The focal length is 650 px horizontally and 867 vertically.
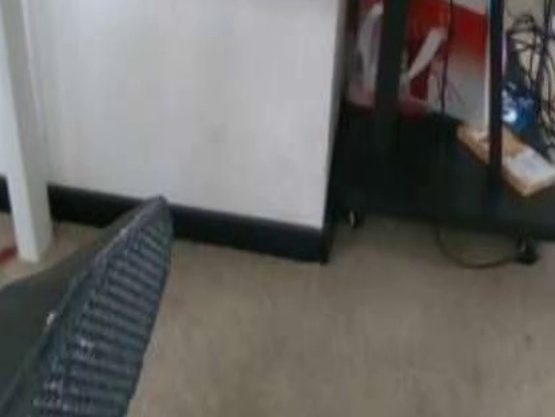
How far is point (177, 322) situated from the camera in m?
0.97

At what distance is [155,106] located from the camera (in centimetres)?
100.1

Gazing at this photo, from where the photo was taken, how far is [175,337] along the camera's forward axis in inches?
37.44

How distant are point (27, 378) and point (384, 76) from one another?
3.268ft

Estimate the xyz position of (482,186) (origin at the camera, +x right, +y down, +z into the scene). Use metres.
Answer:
(0.362, -0.027, 1.110)

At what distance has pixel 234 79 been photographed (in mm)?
962

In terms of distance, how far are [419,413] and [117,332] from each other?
822 mm

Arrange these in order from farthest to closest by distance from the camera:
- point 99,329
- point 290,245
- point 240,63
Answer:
point 290,245
point 240,63
point 99,329

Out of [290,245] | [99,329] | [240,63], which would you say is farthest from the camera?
[290,245]

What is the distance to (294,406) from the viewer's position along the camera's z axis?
872 mm

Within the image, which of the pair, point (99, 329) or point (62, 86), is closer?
point (99, 329)

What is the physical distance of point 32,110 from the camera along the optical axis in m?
0.97

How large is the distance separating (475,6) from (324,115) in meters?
0.29

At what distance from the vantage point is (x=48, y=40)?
3.232 feet

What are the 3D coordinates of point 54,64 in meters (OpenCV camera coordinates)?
(-0.320, -0.159, 1.000)

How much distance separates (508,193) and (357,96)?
0.32m

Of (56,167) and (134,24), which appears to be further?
(56,167)

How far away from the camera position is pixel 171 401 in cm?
87.6

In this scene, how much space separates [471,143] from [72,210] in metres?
0.69

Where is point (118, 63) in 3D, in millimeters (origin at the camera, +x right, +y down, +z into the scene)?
(-226, -159, 981)

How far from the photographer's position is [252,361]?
92.4 cm

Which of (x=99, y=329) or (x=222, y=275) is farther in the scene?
(x=222, y=275)

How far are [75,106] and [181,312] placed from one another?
11.10 inches
